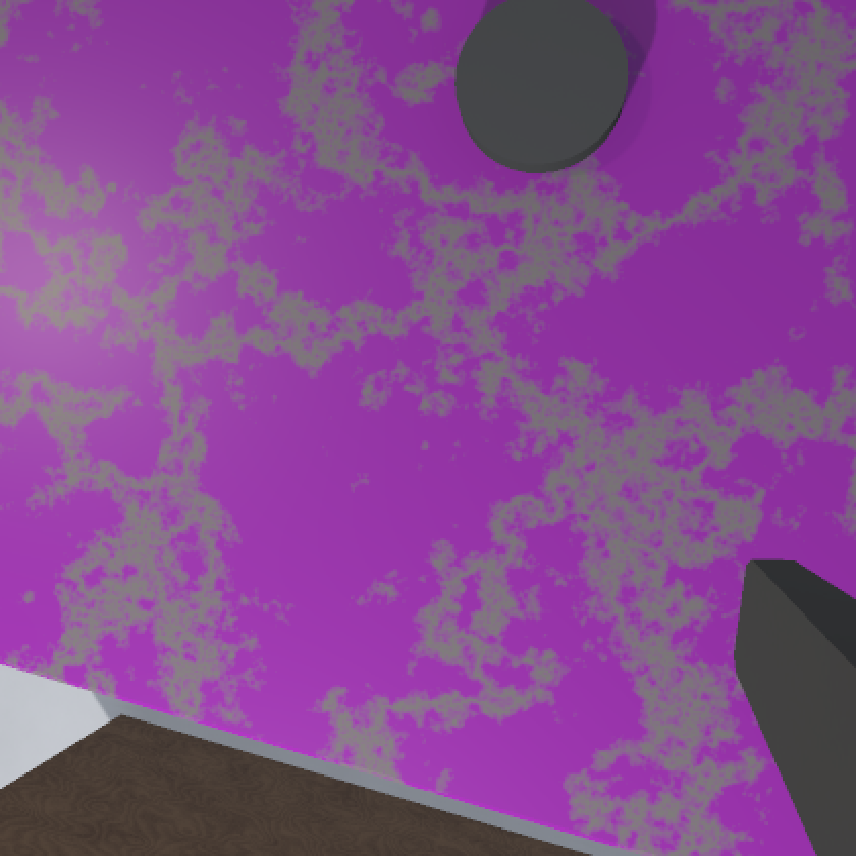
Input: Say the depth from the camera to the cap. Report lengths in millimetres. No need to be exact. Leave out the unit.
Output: 384
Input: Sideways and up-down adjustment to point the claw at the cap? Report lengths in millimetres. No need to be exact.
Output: 53 right; 38 up
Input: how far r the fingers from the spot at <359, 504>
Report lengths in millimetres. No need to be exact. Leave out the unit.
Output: 283
